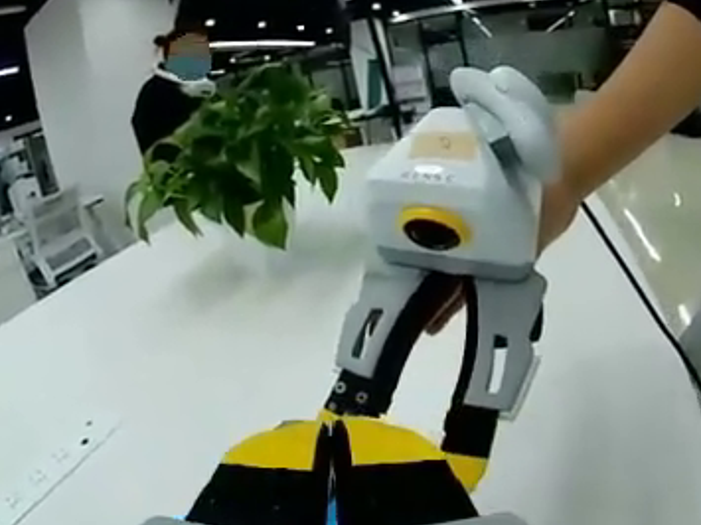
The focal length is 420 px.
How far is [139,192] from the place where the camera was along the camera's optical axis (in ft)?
2.07

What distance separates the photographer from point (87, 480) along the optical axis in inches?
12.31

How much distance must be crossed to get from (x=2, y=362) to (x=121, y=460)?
1.505 ft

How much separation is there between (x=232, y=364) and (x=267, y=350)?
0.155 feet

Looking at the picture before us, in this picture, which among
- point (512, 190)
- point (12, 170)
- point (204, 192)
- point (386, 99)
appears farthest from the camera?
point (12, 170)

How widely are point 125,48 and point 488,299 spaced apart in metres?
3.66

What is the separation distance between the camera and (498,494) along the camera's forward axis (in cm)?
25.7

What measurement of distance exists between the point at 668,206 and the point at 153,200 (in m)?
3.27

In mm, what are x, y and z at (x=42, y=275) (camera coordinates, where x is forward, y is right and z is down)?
(2156, -1977, 122)

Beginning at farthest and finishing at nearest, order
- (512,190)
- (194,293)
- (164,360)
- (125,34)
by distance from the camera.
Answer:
(125,34)
(194,293)
(164,360)
(512,190)

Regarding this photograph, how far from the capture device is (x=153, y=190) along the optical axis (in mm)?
615

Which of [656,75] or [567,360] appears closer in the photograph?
[656,75]

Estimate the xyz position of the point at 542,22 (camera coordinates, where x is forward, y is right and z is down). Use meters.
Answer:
(4.699, 2.754, -3.293)

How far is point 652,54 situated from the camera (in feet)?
0.59

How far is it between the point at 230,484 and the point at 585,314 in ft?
1.48

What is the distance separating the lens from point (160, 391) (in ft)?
1.46

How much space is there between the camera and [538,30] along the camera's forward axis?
15.638 feet

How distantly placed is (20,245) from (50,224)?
0.26 meters

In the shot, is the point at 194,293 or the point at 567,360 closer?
the point at 567,360

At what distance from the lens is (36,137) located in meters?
4.30

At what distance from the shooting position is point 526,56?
4.97 m

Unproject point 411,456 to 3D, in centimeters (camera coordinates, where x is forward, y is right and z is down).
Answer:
(8.7, 1.4, 4.4)

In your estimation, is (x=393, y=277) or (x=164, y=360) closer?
(x=393, y=277)
